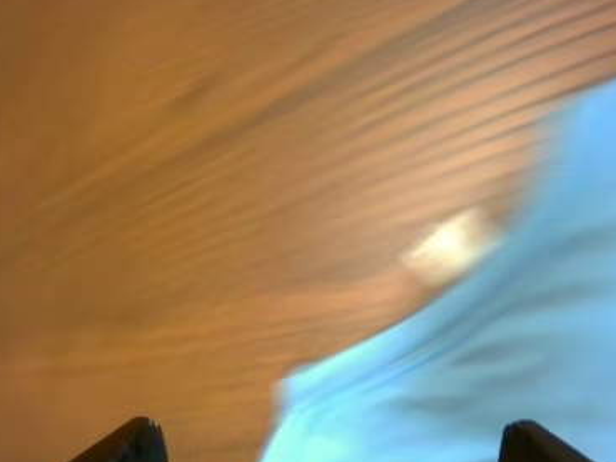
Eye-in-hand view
point <413, 402> depth	10.7 inches
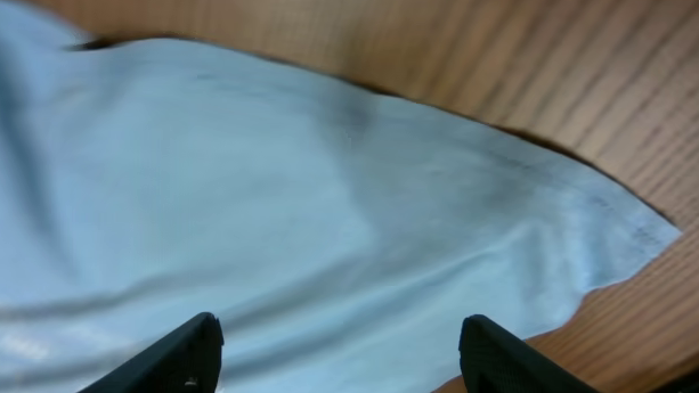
point <542, 92> depth	5.2 inches
